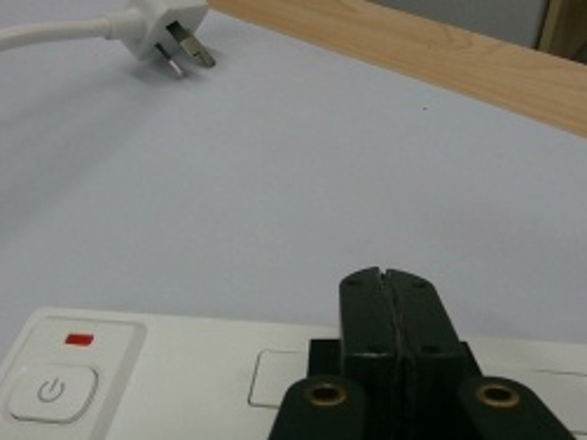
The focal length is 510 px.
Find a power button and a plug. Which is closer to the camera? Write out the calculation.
Power button: pixel (54, 389), depth ≈ 11.2 cm
Plug: pixel (157, 36), depth ≈ 23.2 cm
Comparison: 11.2 < 23.2
Answer: power button
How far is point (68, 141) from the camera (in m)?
0.22
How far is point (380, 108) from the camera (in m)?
0.22
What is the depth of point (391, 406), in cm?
6.5
